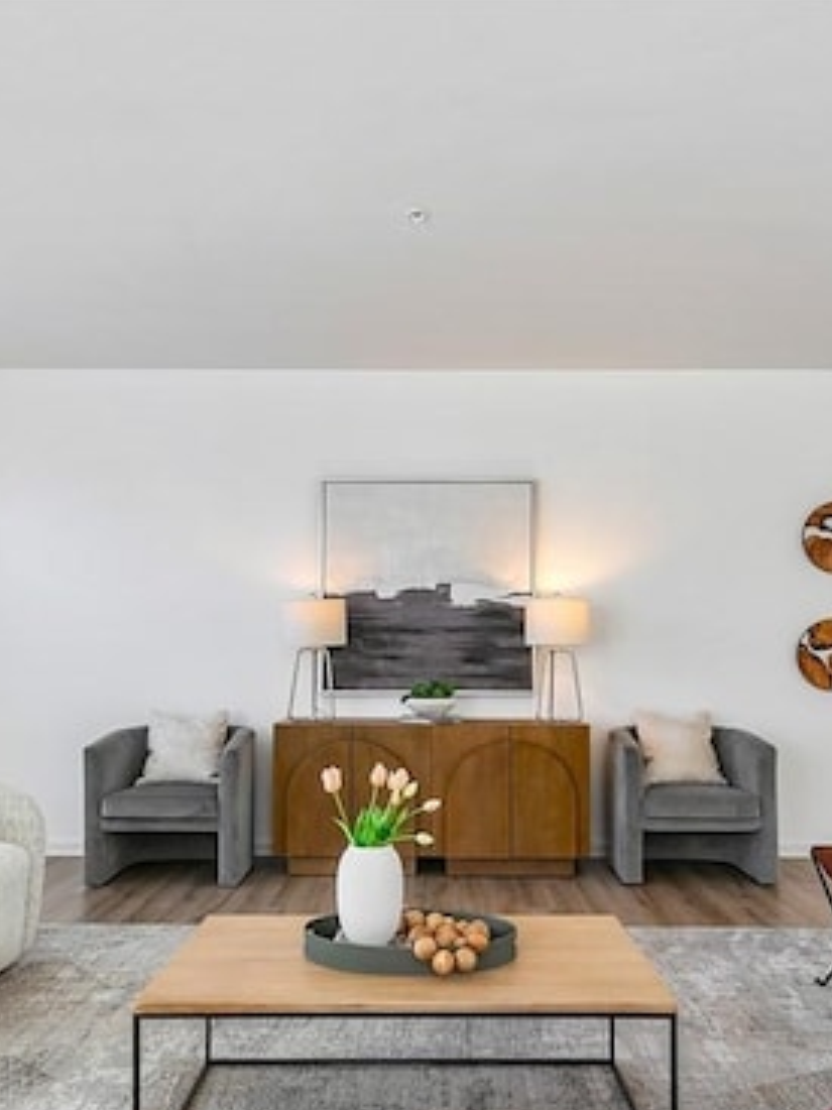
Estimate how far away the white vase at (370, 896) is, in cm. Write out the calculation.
Endpoints: (370, 846), (370, 947)
Real size ~ 23.8 cm
Size in pixels = 947 - 846 = 101 px
Focal length ~ 1080 px
Depth = focal length * real size / size in pixels = 1080 * 23.8 / 101 = 254.5 cm
